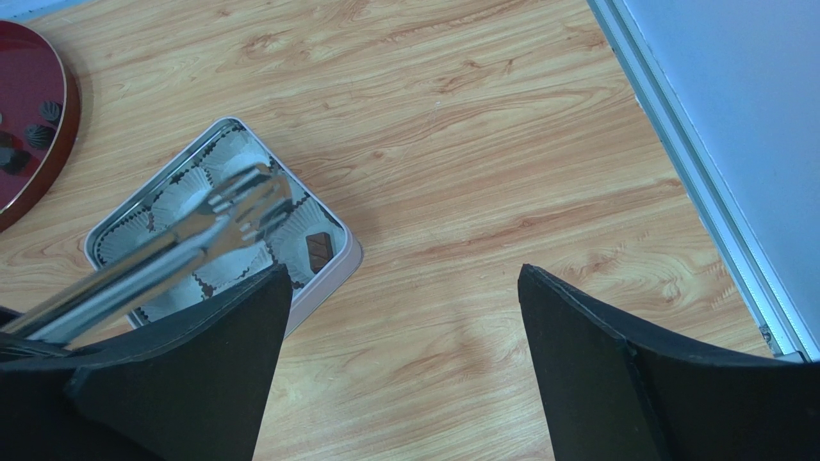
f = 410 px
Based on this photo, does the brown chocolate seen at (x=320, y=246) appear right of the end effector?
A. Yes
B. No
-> B
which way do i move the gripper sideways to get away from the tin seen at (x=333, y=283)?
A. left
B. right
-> B
